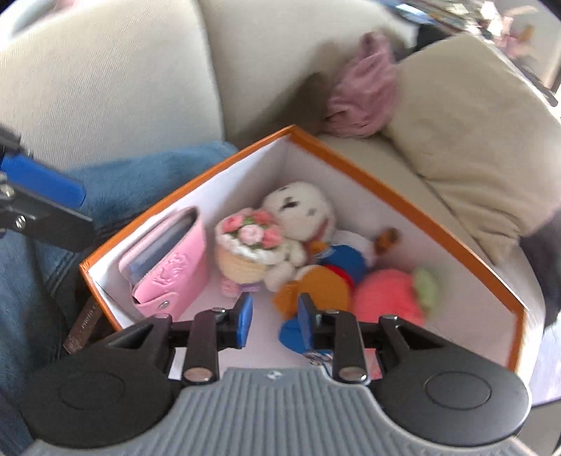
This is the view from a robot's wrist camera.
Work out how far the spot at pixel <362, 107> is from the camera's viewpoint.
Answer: About 388 mm
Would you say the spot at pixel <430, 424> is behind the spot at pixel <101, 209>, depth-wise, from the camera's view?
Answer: No
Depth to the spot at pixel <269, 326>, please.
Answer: About 215 mm
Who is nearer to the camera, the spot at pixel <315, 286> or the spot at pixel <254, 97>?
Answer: The spot at pixel <315, 286>
